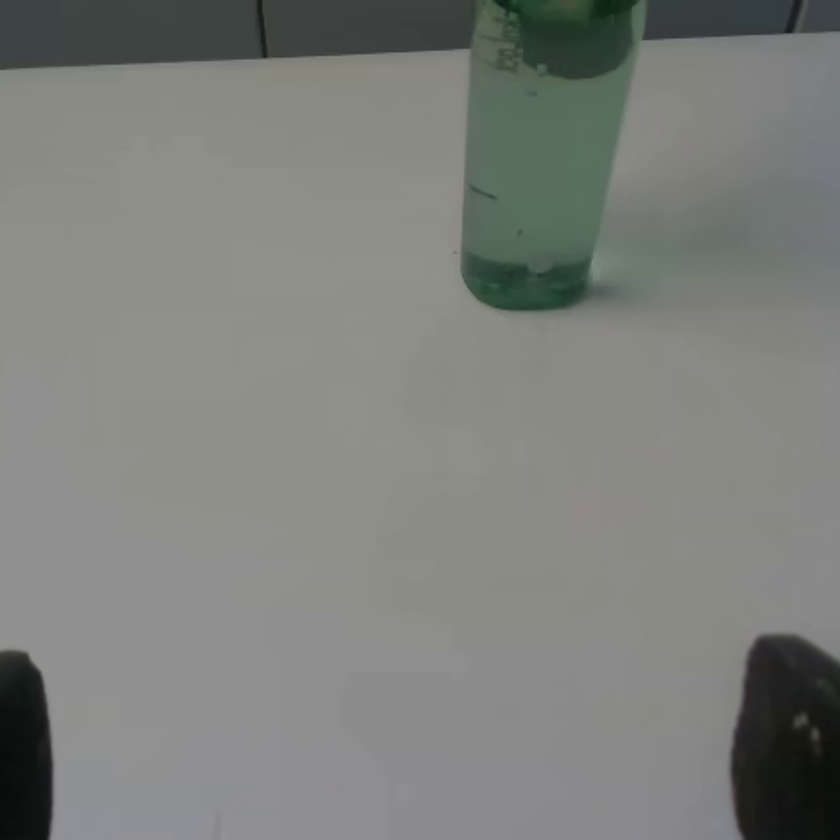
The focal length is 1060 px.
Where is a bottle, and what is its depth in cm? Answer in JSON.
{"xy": [553, 62], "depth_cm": 40.3}
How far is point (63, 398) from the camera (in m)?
0.480
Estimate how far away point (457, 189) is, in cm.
57.1
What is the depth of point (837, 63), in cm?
64.2
